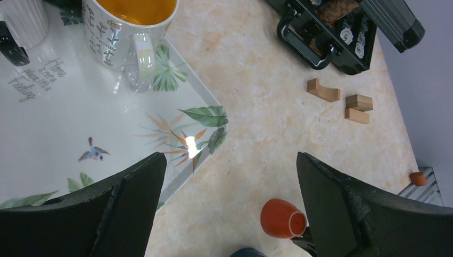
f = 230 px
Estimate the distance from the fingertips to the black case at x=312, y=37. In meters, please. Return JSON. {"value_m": 0.419}
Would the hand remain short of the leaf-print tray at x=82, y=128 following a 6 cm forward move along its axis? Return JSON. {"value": true}
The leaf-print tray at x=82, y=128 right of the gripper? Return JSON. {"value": false}
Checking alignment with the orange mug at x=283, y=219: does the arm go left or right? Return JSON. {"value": "right"}
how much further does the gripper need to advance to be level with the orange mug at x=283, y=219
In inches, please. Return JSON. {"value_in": 1.7}
